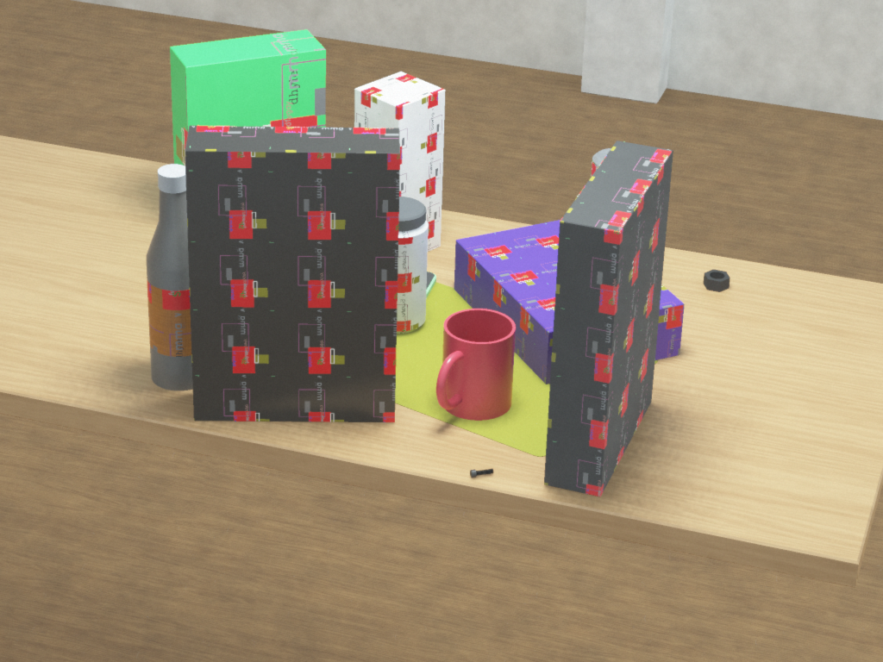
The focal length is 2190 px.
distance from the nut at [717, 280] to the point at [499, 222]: 0.28 m
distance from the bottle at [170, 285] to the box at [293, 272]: 0.14 m
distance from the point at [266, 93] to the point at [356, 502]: 1.37 m
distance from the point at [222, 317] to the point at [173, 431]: 0.14 m
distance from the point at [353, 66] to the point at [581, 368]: 3.43 m
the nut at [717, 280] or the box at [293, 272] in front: the box
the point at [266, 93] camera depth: 2.45 m
